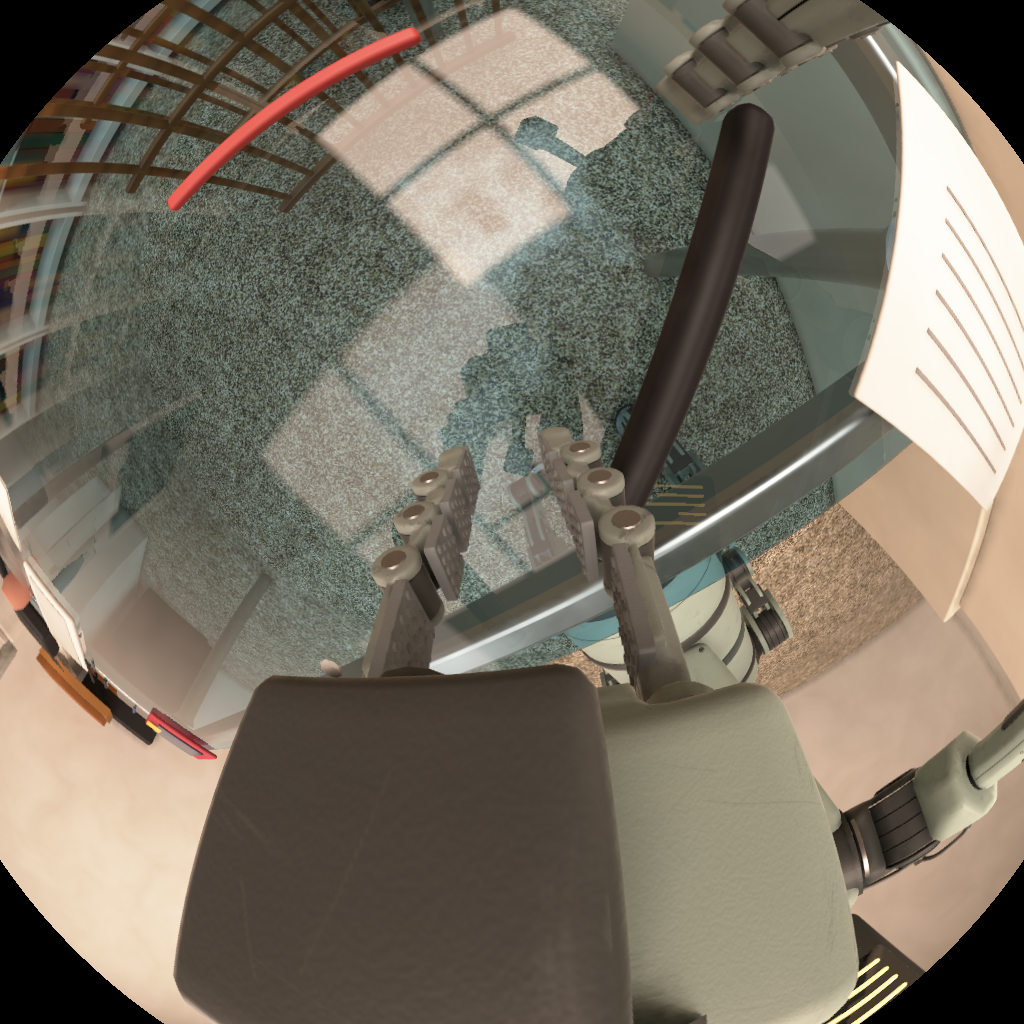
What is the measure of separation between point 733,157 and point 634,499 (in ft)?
0.478

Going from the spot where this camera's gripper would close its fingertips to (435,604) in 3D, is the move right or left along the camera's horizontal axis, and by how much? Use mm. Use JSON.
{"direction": "left", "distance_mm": 23}

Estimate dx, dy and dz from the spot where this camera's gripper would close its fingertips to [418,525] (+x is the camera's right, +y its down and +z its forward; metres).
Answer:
(-0.030, 0.017, -0.035)

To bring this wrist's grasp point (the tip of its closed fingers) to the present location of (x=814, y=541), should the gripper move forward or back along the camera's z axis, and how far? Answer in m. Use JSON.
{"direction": "forward", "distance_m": 1.002}

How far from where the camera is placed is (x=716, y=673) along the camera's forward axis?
404 mm

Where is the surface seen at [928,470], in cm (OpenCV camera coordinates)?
(93.2, -9.3, 45.2)

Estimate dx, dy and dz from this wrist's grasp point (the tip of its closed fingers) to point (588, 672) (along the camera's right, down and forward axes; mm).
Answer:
(348, 745, 1421)

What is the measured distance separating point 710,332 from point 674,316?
0.015m

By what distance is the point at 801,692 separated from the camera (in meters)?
1.798

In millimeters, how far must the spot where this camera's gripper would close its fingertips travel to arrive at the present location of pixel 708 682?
428

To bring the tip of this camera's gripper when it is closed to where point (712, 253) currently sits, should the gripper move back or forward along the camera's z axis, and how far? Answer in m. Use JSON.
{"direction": "back", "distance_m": 0.055}

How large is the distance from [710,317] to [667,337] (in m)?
0.019

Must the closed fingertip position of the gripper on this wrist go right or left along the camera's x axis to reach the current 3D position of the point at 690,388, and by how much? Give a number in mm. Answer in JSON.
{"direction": "right", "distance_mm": 65}

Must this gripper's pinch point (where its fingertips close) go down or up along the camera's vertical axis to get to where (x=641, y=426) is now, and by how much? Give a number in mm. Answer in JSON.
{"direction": "up", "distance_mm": 20}

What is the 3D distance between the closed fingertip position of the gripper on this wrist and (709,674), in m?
0.431

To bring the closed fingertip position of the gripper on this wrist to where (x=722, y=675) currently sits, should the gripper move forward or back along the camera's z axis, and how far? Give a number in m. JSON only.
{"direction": "forward", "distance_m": 0.247}

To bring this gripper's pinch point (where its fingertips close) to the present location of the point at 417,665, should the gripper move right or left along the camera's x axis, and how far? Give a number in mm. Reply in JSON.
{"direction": "left", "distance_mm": 24}

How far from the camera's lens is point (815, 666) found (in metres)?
1.713

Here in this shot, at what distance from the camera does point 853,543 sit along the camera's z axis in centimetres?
115.8

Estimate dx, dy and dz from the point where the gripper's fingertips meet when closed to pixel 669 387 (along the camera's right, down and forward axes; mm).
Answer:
(57, -32, -27)
